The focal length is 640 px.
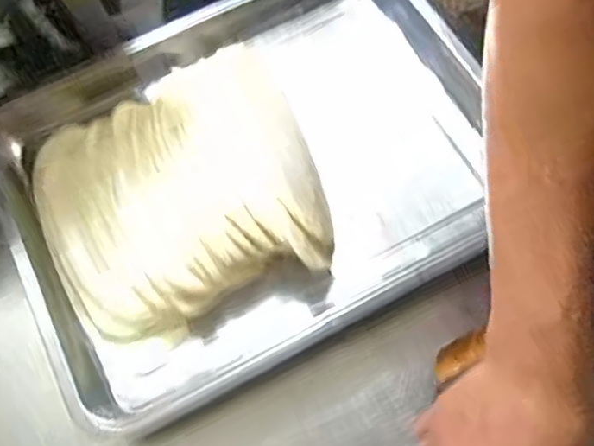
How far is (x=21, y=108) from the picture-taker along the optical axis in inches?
23.42

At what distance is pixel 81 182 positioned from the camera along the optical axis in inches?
21.61

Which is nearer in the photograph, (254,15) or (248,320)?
(248,320)

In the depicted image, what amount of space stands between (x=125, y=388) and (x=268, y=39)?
360mm

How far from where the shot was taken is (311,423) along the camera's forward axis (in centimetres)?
51.5

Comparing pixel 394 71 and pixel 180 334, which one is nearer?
pixel 180 334

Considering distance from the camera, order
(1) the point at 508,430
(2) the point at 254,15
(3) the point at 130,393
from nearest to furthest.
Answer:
(1) the point at 508,430, (3) the point at 130,393, (2) the point at 254,15

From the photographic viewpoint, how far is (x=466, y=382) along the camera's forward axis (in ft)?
1.327

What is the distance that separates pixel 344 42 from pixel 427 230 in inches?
8.63

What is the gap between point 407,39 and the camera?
65.7 cm

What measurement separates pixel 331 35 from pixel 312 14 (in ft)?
0.107

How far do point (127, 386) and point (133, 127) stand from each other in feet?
0.727

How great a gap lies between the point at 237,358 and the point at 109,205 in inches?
6.71

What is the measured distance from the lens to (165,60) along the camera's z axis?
63.1 cm

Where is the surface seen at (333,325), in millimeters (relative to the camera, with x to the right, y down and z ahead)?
(28, 79, 492)

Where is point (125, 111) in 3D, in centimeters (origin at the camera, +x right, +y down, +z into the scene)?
(-15.3, -9.9, 56.9)

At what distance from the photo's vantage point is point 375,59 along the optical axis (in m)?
0.651

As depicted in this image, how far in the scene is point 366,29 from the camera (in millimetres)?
655

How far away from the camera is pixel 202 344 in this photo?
0.541 m

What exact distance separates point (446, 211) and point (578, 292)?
24.0cm

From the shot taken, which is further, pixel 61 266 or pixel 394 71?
pixel 394 71

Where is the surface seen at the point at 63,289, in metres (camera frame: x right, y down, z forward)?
(-0.194, 0.055, 0.528)

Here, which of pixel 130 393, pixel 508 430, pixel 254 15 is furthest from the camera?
pixel 254 15
